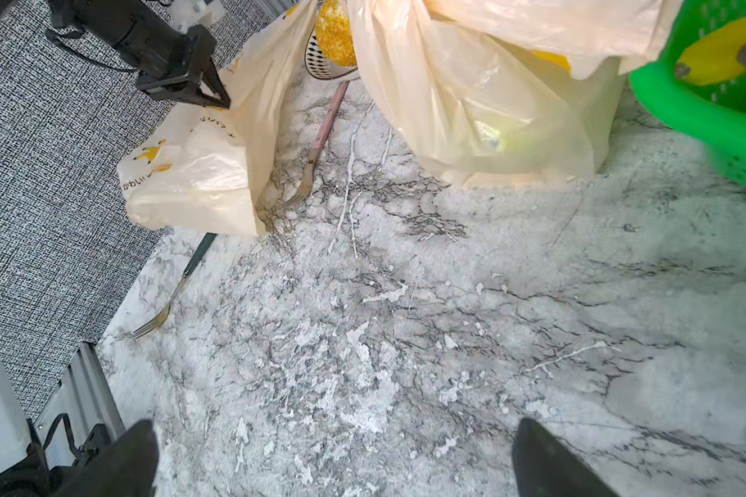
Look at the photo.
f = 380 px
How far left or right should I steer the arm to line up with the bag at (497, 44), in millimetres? right 84
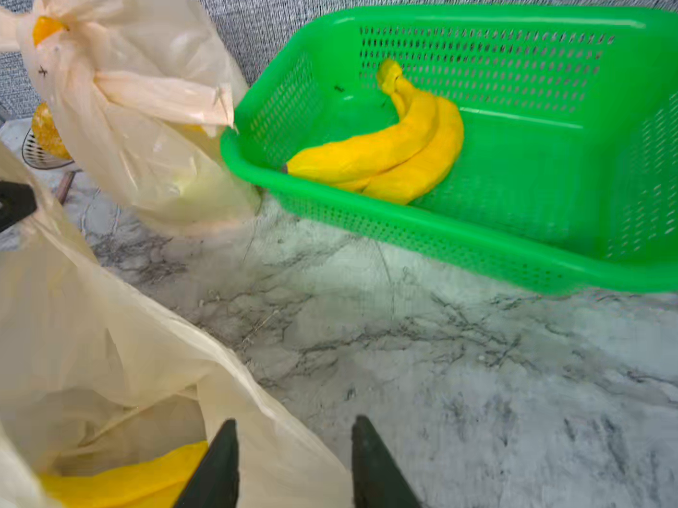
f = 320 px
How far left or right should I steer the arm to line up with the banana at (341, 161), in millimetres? right 39
